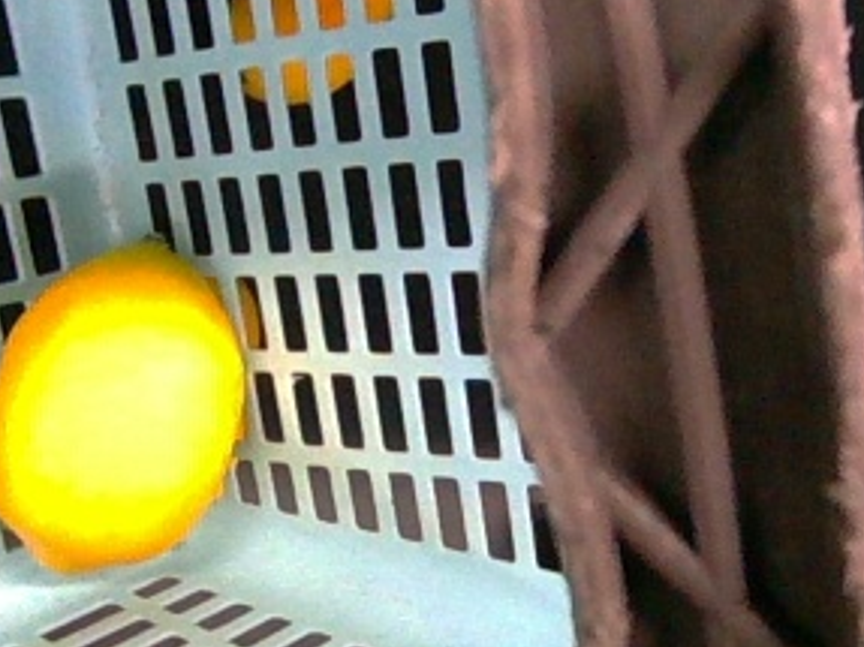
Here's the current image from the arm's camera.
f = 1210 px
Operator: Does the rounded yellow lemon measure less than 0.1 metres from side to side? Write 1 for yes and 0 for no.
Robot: 1
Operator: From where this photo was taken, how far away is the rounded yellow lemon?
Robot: About 0.283 metres.
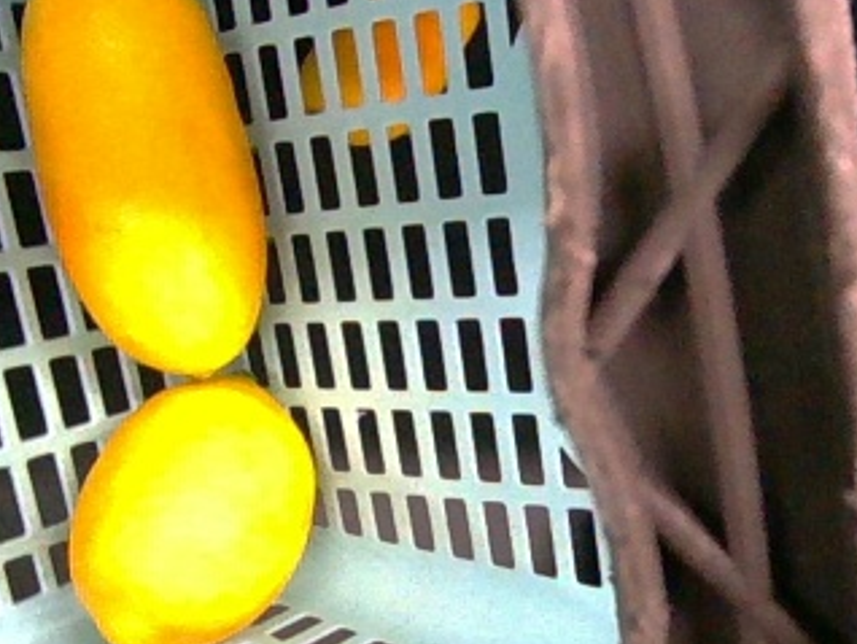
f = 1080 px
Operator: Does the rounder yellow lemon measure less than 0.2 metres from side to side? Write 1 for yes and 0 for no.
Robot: 1
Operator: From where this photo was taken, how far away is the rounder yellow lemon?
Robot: About 0.280 metres.
